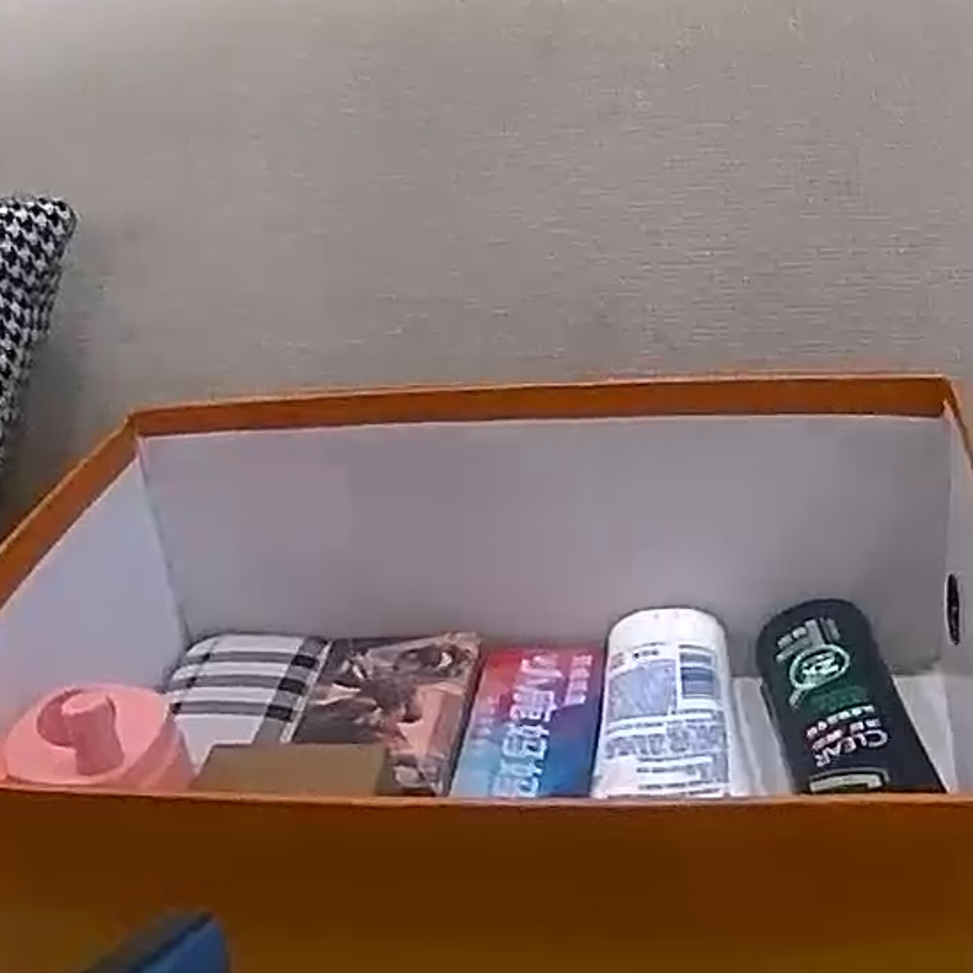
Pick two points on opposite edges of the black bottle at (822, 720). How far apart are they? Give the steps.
Actual size ≈ 4.1 cm
Opposite edges: (780, 741), (895, 686)
Size in the image = √((895 − 780)² + (741 − 686)²) = 127 px
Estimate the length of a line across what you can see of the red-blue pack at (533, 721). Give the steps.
Actual size ≈ 4.5 cm
Opposite edges: (466, 721), (599, 721)
Size in the image = 599 − 466 = 133 px
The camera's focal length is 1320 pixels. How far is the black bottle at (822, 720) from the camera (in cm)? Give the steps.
Distance from the camera = focal length × actual size / size in the image = 1320 × 4.1 / 127 = 42.6 cm
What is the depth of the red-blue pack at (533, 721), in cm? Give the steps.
Distance from the camera = focal length × actual size / size in the image = 1320 × 4.5 / 133 = 44.7 cm
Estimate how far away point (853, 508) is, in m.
0.44
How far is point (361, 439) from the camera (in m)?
0.45
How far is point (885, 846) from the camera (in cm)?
25.6
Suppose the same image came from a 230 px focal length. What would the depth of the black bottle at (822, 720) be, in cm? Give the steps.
Distance from the camera = focal length × actual size / size in the image = 230 × 4.1 / 127 = 7.4 cm
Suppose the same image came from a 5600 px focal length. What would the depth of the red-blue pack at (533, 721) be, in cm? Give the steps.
Distance from the camera = focal length × actual size / size in the image = 5600 × 4.5 / 133 = 189.5 cm
